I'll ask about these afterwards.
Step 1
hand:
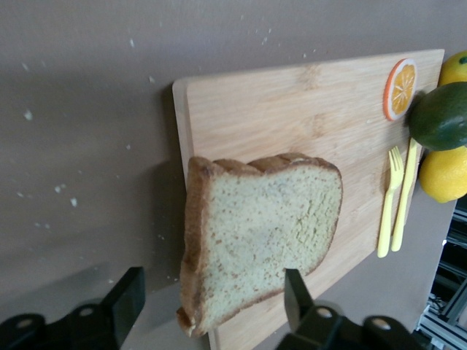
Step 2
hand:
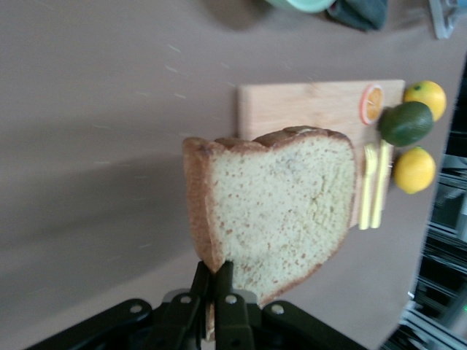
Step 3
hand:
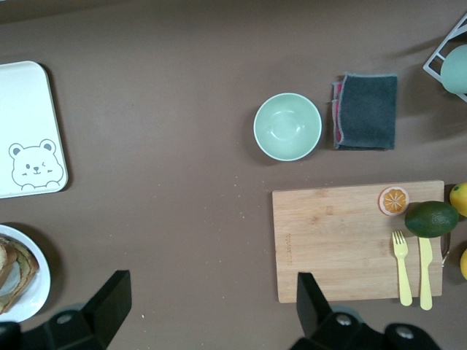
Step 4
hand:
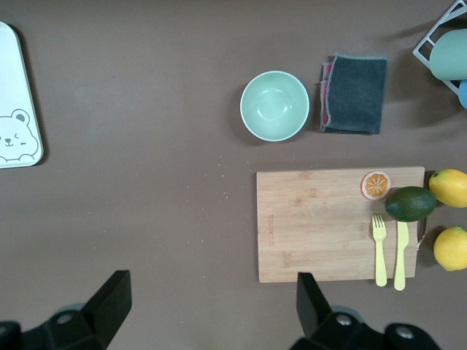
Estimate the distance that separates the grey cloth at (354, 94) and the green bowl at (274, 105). 5.8 inches
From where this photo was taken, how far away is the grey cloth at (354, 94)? 20.5 inches
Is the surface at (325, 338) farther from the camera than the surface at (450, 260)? nope
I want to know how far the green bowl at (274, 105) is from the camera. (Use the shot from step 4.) 20.9 inches
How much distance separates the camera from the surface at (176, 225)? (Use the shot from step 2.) 11.4 inches
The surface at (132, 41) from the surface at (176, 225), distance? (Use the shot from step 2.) 6.8 inches
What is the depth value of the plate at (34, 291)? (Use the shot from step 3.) 24.5 inches
